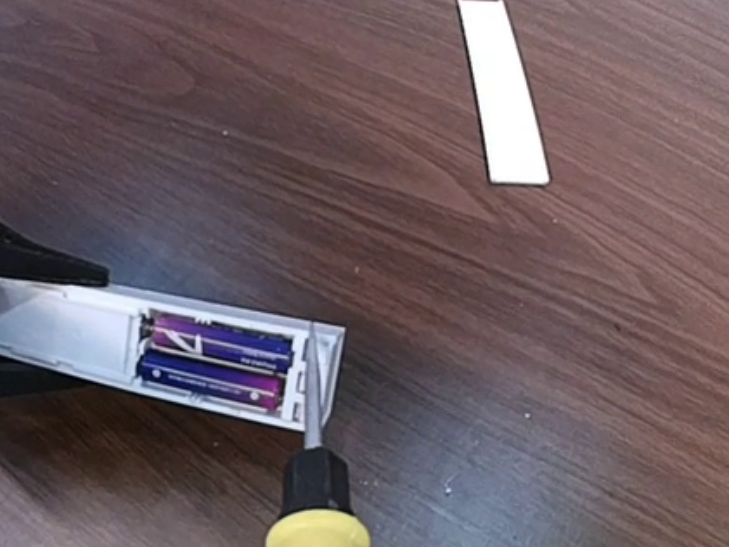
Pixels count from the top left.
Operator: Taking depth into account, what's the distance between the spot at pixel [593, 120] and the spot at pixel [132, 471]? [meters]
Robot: 0.280 m
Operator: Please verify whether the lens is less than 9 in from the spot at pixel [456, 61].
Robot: No
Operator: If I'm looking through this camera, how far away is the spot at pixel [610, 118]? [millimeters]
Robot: 296 mm
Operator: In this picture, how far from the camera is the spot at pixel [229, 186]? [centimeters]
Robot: 27.3 cm
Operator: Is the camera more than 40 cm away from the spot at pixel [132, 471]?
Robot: No
